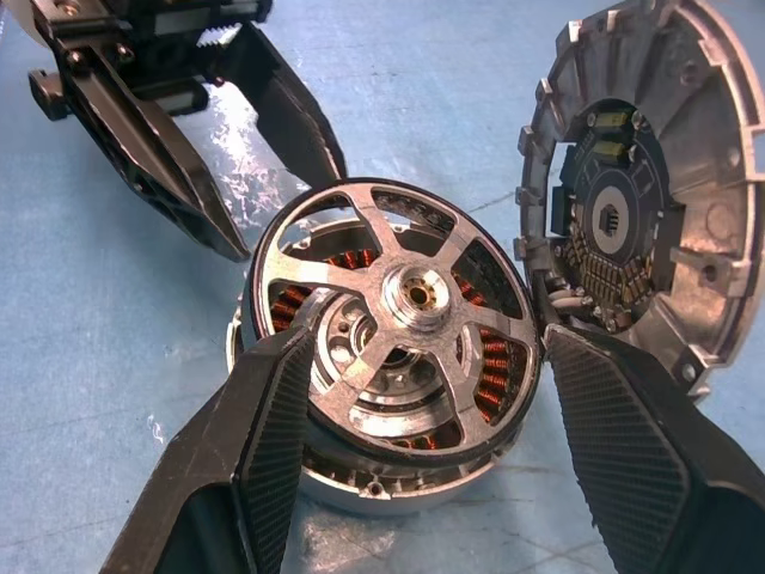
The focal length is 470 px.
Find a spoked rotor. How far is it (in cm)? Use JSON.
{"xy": [396, 346], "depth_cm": 12.4}
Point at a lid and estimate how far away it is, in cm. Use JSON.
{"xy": [647, 193], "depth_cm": 10.0}
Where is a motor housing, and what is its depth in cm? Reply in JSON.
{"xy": [359, 486], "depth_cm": 11.6}
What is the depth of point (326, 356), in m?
0.119
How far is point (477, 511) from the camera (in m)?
0.145
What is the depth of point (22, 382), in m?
0.151
